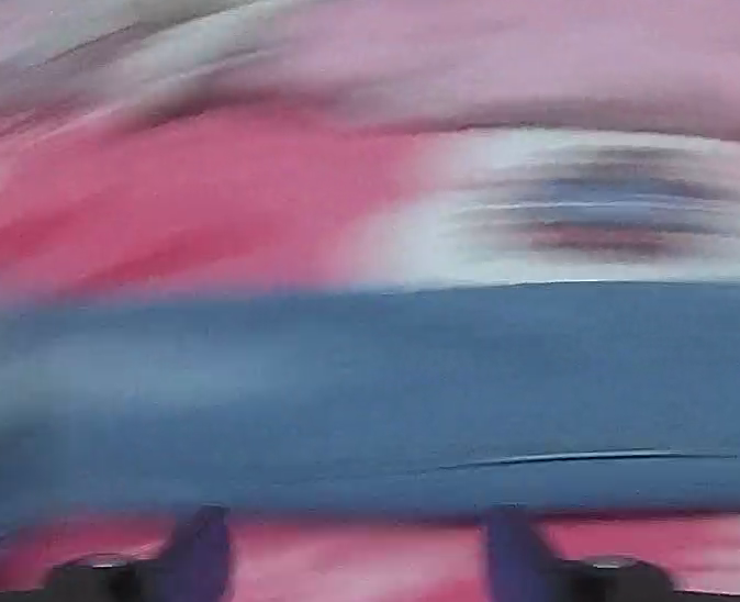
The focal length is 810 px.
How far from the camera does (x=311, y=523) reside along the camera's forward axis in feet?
0.83

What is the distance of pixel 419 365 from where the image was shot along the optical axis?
1.014 feet

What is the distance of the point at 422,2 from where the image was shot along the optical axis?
0.58 m

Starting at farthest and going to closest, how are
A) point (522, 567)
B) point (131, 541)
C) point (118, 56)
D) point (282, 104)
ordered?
point (118, 56)
point (282, 104)
point (131, 541)
point (522, 567)

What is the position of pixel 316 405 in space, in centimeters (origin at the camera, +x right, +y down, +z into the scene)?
(-1.9, 3.8, 29.9)

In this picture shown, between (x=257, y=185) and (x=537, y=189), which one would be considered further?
(x=257, y=185)

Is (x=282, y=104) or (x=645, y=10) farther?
(x=282, y=104)

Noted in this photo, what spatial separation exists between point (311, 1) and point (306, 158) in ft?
0.62

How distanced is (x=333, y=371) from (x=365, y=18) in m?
0.37

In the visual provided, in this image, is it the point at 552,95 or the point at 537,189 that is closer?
the point at 537,189

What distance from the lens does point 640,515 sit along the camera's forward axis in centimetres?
23.2

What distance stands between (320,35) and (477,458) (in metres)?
0.42

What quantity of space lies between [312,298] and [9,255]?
23.8 centimetres

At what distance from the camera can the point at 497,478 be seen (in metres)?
0.26

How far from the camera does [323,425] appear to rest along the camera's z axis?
0.954 feet

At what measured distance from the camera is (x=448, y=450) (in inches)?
10.58

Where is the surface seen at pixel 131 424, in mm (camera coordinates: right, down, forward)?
(-92, 47, 305)

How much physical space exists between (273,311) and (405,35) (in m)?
0.29

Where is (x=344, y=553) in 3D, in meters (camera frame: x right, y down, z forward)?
(-0.008, 0.077, 0.243)

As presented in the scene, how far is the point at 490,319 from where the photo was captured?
0.32m

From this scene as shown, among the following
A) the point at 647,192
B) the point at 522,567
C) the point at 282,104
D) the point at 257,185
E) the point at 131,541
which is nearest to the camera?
the point at 522,567

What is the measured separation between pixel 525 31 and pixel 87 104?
1.362ft

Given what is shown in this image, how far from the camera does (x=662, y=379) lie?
27.5cm
